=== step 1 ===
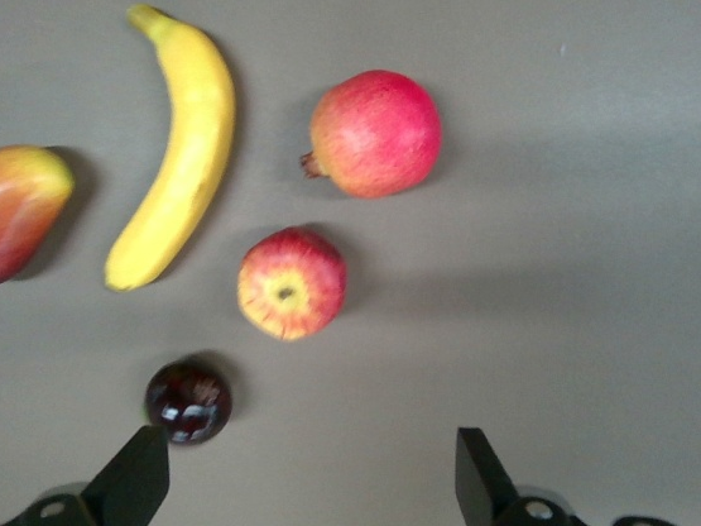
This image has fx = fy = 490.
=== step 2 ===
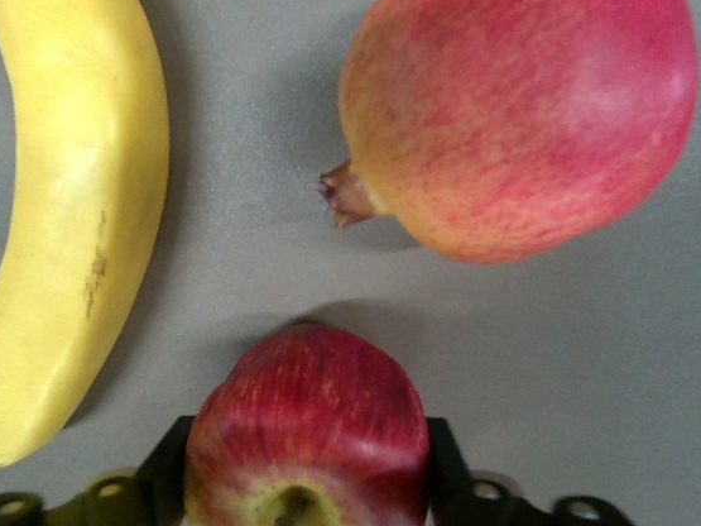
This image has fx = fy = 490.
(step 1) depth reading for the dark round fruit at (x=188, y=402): 33.0 cm
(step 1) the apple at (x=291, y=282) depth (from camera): 29.5 cm
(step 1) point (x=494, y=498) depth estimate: 11.5 cm
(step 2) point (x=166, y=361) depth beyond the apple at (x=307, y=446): 6.8 cm
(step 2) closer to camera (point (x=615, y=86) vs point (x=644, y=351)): point (x=615, y=86)
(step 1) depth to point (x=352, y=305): 36.3 cm
